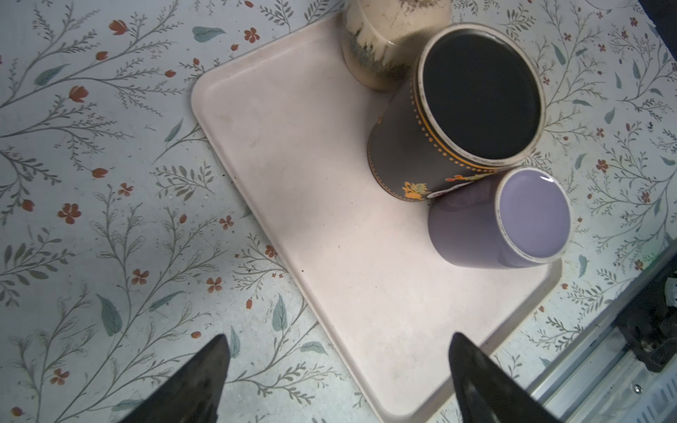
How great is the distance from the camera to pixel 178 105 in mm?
238

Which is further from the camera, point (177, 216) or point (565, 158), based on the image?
point (565, 158)

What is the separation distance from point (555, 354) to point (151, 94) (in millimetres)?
510

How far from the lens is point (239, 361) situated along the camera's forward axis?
21.5cm

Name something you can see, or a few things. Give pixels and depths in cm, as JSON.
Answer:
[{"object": "dark mug", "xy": [439, 147], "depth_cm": 15.9}, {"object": "purple mug", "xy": [476, 227], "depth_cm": 19.8}]

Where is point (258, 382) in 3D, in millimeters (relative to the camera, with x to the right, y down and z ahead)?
(-73, 146, 215)

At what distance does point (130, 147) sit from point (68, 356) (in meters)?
0.172

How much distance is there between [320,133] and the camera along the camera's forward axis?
257mm

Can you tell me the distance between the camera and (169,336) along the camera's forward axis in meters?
0.208

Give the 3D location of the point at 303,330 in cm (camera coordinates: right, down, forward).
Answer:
(-3.3, 10.8, 22.8)

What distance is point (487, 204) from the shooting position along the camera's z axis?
0.188 m

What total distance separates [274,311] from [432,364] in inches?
6.65

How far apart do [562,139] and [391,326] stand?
33.2 centimetres

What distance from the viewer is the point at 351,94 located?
27.0 centimetres

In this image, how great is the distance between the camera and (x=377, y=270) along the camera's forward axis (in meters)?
0.247

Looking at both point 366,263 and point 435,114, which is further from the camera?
point 366,263

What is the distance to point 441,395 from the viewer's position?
237 mm

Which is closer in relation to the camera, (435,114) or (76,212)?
(435,114)
